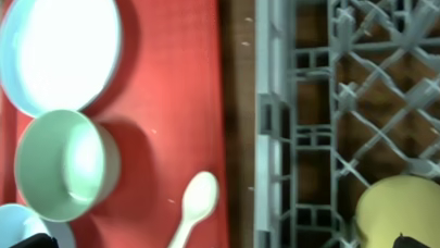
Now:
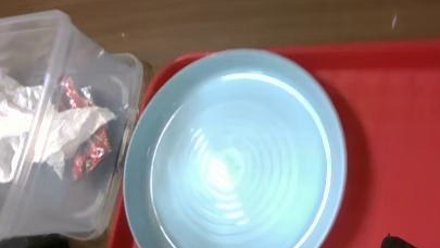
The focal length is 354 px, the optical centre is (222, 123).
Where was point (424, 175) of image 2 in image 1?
[162, 19]
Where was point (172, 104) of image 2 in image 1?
[21, 17]
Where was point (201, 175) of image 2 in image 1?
[51, 58]
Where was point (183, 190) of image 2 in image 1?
[42, 71]
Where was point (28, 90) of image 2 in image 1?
out of view
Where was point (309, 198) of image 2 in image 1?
[110, 49]
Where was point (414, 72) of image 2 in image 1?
out of view
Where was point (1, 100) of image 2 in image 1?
out of view
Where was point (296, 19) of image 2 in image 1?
out of view
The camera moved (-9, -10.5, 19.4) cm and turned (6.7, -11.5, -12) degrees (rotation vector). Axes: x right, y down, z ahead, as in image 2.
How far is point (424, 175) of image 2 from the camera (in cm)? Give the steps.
Match in image 1: (162, 19)
Lens distortion: small
Without the rotation = (162, 19) rotated by (-6.7, 11.5, 12) degrees = (252, 61)
Disparity in x = 252 - 424 = -172 px
Pixels from centre = 252 - 222 = 30 px
Depth = (focal length × move right - pixels from centre × move ahead) / disparity = (354 × (-9) - 30 × 19.4) / (-172) = (-3186 - 582) / (-172) = -3768 / (-172) = 21.9 cm
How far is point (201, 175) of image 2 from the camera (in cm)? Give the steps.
Match in image 1: (51, 58)
Lens distortion: small
Without the rotation = (51, 58) rotated by (-6.7, 11.5, 12) degrees = (145, 79)
Disparity in y = 79 - 175 = -96 px
Pixels from centre = 79 - 123 = -44 px
Depth = (focal length × move down - pixels from centre × move ahead) / disparity = (354 × (-10.5) - (-44) × 19.4) / (-96) = (-3717 - (-853.6)) / (-96) = -2863.4 / (-96) = 29.8 cm
